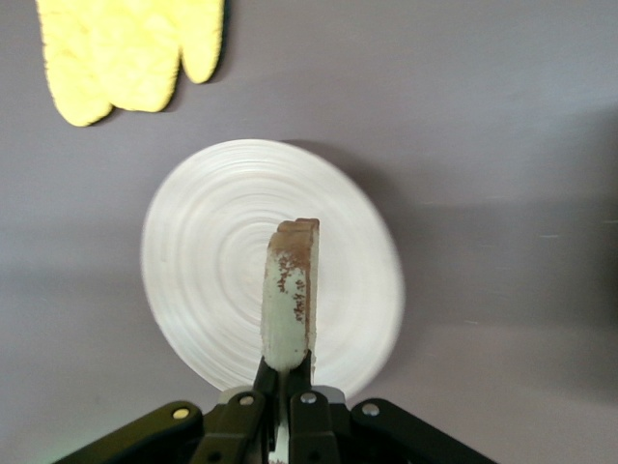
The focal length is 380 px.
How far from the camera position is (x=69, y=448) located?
0.64 m

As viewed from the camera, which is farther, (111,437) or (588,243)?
(588,243)

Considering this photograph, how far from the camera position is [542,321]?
1.153 feet

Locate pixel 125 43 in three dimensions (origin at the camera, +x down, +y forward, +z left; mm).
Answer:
(-214, 418, 210)

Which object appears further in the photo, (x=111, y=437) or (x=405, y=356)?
(x=405, y=356)

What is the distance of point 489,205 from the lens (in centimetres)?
34.5

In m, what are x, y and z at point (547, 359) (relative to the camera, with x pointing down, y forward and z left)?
(0.121, 0.356, -0.228)

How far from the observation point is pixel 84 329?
1.852 ft

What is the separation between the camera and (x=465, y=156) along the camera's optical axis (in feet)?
1.13

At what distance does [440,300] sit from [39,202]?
1.851 feet

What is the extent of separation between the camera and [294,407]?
114 millimetres

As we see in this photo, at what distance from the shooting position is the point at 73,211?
1.710ft

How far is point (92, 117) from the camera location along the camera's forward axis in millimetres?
461

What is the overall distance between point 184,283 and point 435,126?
0.33 metres

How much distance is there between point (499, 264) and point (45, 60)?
0.59 m

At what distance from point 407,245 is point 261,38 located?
0.853ft

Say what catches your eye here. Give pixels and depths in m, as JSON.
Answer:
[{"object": "toast", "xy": [289, 301], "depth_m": 0.143}, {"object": "pale round plate", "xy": [213, 243], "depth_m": 0.435}]

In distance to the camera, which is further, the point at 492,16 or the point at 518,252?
the point at 518,252
